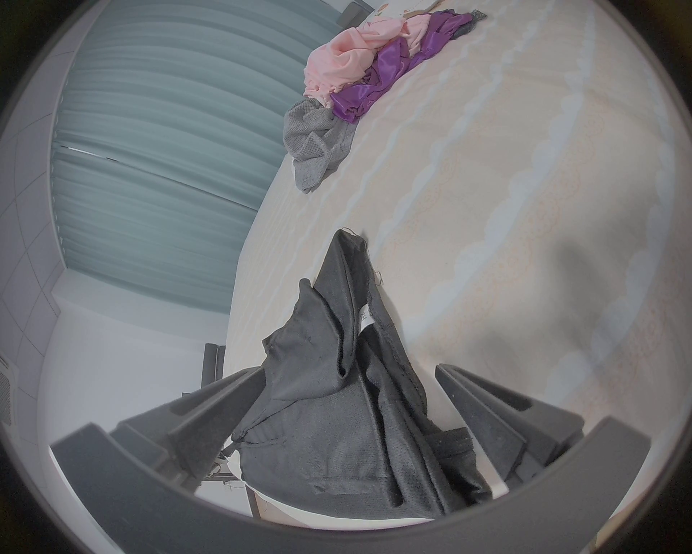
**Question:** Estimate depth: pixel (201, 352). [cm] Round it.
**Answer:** 200 centimeters

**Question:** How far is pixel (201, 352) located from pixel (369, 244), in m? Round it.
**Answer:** 2.86 meters

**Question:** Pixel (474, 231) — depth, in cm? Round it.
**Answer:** 10 centimeters

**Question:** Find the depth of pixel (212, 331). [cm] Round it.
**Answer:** 205 centimeters

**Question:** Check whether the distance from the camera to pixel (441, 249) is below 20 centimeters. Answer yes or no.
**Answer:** yes

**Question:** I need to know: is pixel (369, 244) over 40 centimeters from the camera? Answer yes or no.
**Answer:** no

